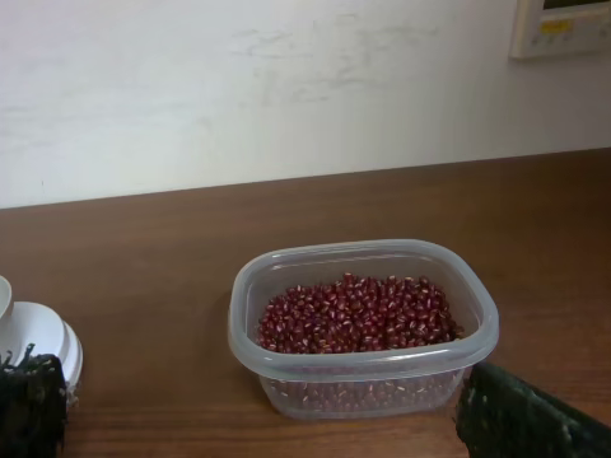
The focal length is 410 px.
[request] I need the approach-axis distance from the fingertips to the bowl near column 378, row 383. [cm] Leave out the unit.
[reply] 11
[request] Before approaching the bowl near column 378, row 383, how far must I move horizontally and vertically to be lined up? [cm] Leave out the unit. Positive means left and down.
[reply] -6, 11
